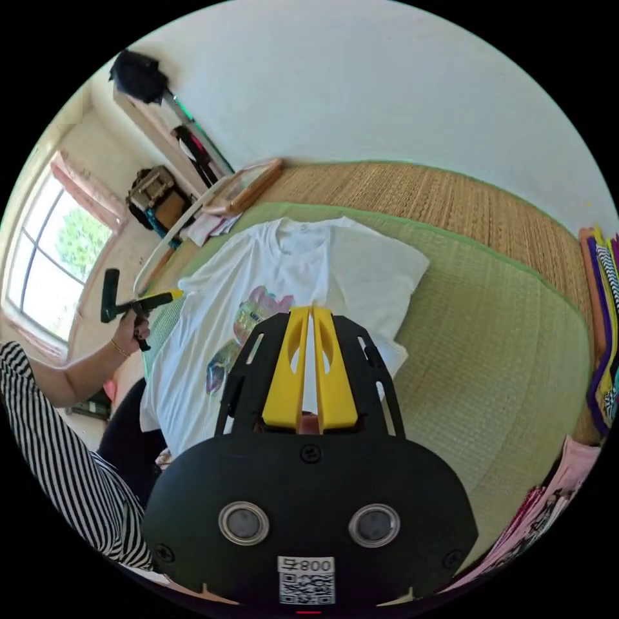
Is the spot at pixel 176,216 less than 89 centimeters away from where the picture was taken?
No
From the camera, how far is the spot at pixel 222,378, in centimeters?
Roughly 32.6 centimeters
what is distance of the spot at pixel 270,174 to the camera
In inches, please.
Roughly 23.5 inches
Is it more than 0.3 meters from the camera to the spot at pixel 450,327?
No
